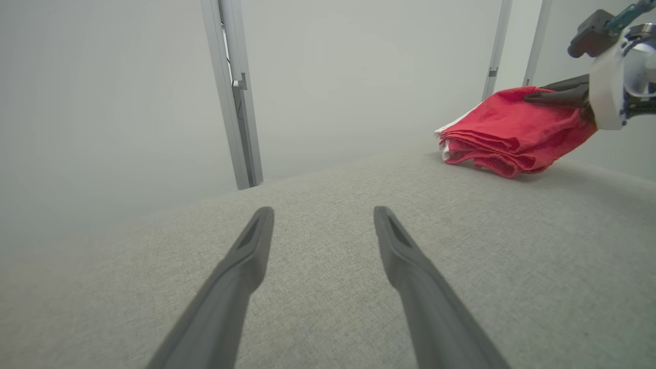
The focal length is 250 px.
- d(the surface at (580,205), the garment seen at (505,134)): 4.6 inches
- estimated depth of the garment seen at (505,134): 12.5 inches
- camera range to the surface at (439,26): 30.1 inches
